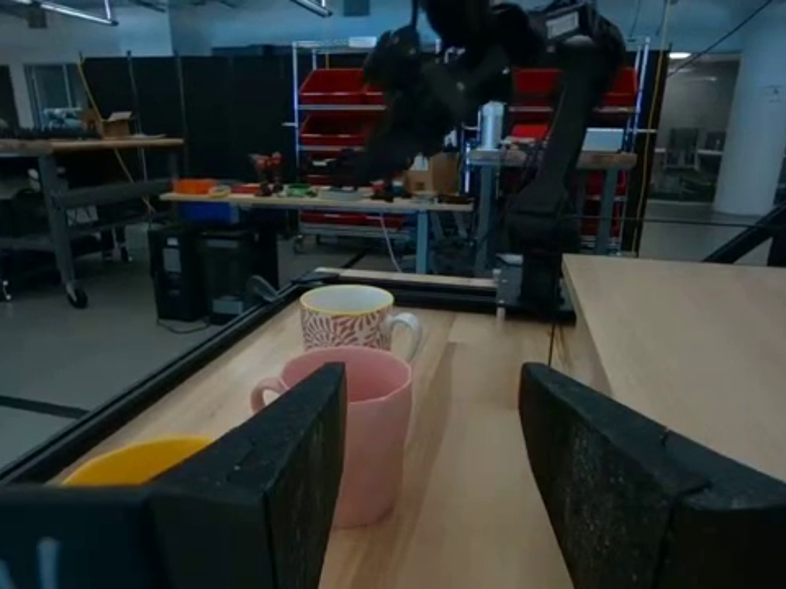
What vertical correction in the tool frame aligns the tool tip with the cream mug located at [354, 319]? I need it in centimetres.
down 11.5 cm
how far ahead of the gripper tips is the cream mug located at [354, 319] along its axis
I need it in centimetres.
32.1 cm
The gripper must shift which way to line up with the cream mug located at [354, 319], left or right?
left
